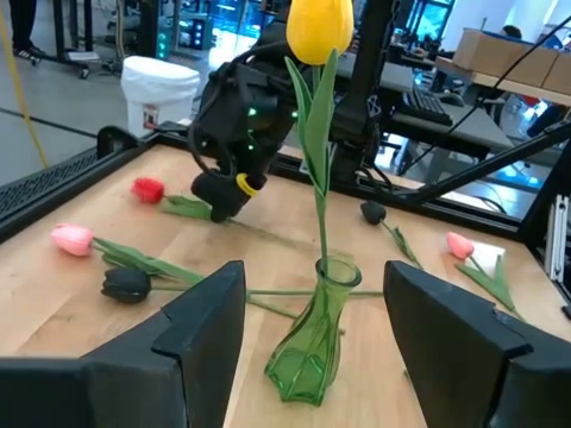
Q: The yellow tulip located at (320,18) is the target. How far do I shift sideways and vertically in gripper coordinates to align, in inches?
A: Right by 0.3 inches, then up by 3.2 inches
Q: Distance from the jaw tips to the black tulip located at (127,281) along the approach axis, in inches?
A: Approximately 9.3 inches
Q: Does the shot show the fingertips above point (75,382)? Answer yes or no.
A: Yes
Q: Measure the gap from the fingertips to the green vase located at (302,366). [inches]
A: Approximately 9.7 inches
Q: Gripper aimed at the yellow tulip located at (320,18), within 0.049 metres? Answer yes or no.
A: No
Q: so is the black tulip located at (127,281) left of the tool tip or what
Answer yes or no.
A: Yes
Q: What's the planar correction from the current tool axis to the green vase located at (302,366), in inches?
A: Right by 0.3 inches, then down by 7.0 inches
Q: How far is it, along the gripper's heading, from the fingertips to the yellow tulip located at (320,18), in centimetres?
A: Approximately 10.7 centimetres
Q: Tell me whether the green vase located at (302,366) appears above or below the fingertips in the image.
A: Below
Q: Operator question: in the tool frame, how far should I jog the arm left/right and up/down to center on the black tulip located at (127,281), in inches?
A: Left by 6.4 inches, then down by 5.2 inches
